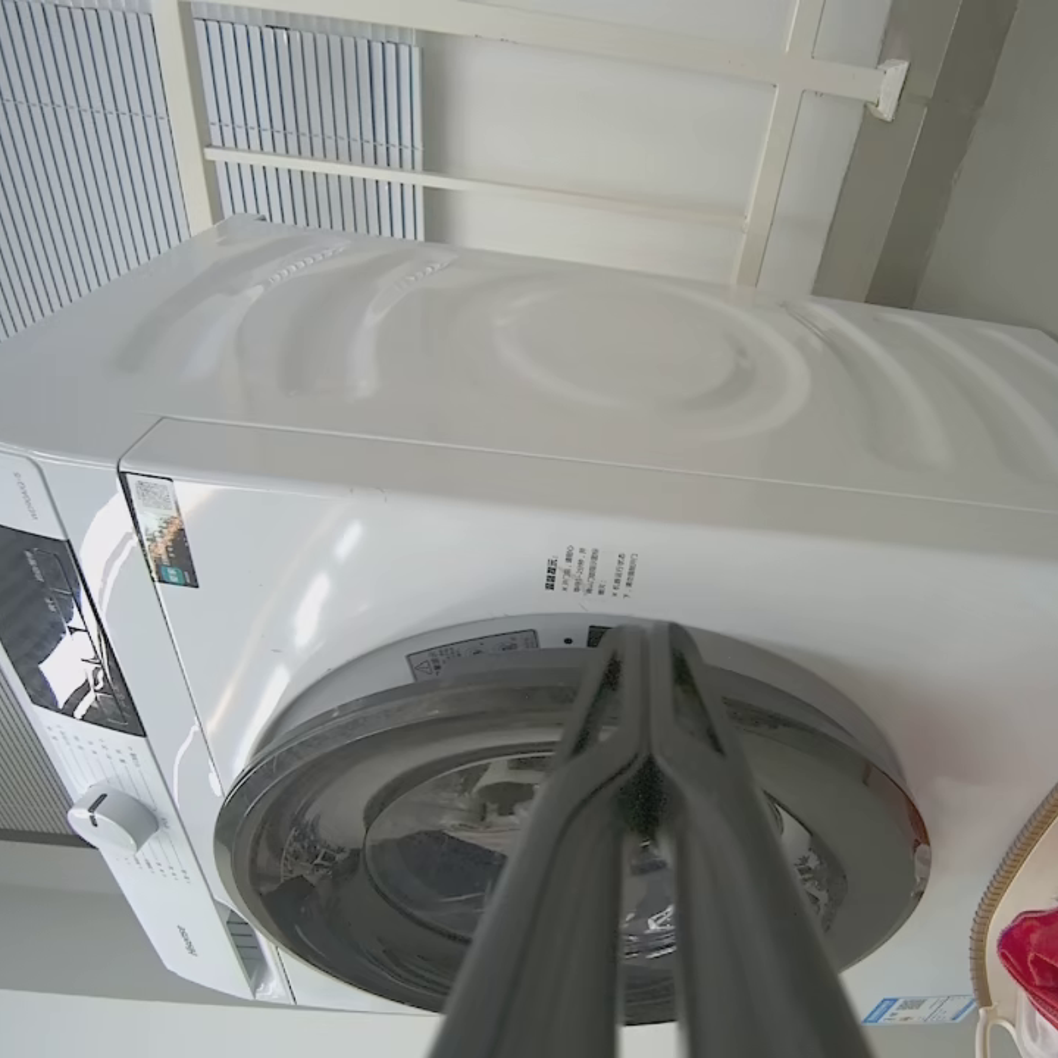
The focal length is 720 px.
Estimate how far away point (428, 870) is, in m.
0.602
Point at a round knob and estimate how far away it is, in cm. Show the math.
Position in the image: (113, 820)
Endpoints: (80, 799), (144, 842)
Span in the image = √((144 − 80)² + (842 − 799)²) = 77 px
True span ≈ 5.2 cm
Distance = focal length × true span / span in the image = 720 × 5.2 / 77 = 48.6 cm
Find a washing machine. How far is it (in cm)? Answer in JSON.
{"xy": [354, 460], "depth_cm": 37.5}
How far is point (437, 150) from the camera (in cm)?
115.9
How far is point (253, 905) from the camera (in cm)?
47.2
